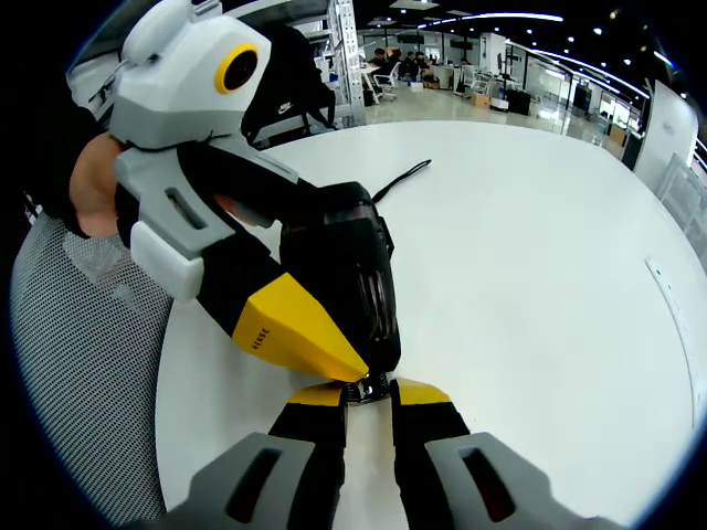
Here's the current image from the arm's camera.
farther from viewpoint pixel (487, 243) vs pixel (231, 224) ... Pixel (487, 243).
pixel (472, 113) observed depth ... 2619 millimetres.
lens-to-pixel (442, 178) distance ... 251 millimetres.
